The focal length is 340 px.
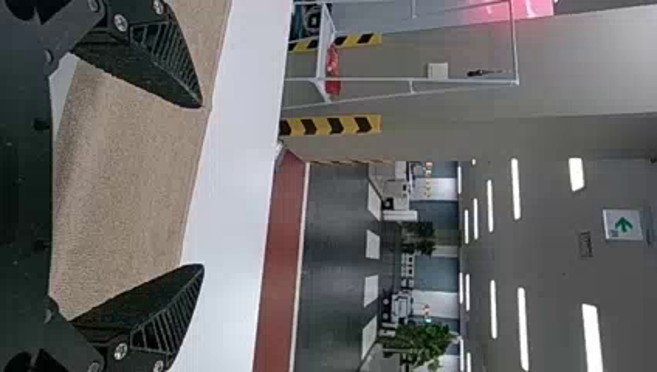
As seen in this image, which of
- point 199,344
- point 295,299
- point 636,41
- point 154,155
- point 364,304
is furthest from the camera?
point 364,304

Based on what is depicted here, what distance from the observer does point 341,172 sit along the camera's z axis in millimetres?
4652

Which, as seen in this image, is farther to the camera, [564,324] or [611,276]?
[564,324]

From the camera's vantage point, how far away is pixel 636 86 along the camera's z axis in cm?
183.5

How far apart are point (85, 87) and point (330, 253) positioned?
404.0 cm

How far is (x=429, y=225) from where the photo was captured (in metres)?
14.06

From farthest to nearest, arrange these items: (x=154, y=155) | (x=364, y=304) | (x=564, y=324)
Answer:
1. (x=364, y=304)
2. (x=564, y=324)
3. (x=154, y=155)

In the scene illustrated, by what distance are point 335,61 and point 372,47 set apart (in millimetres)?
376

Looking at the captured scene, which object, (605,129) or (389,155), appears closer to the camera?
(605,129)

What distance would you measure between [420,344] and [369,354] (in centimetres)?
187.9

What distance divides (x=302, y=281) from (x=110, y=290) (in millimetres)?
3100

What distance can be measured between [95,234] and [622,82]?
2.47m

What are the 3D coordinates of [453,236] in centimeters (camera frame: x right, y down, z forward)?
(492.0, 212.9, 1381.2)

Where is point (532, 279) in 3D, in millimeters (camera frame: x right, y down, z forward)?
(3052, 1463, 5130)

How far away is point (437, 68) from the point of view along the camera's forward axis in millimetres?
2155

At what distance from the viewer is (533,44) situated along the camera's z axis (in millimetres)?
2039

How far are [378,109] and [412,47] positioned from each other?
0.49 m

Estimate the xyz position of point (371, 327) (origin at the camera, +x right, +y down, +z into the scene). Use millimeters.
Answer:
(796, 3036, 7111)

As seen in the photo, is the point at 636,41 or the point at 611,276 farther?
the point at 611,276

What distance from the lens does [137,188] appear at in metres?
0.31

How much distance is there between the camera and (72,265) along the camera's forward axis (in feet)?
0.83

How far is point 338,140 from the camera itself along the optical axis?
247.9 centimetres

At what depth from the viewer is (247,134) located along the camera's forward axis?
0.54 m
